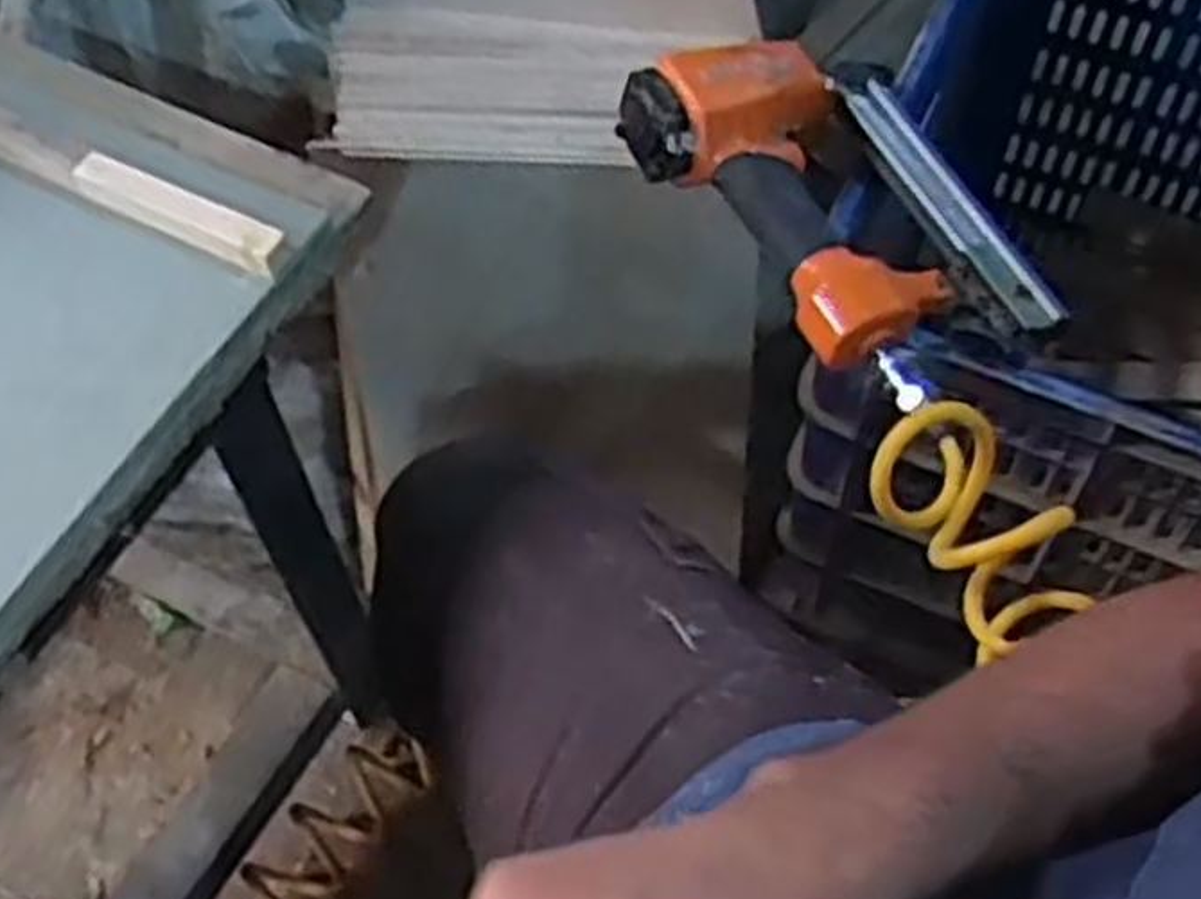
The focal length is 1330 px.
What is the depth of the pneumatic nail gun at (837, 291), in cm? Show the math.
Endpoints: (630, 75), (1062, 323)
Actual size ≈ 26.8 cm
Apparent size = √((1062 − 630)² + (323 − 75)²) = 498 px
Distance from the camera = focal length × actual size ÷ apparent size = 1330 × 26.8 ÷ 498 = 71.6 cm
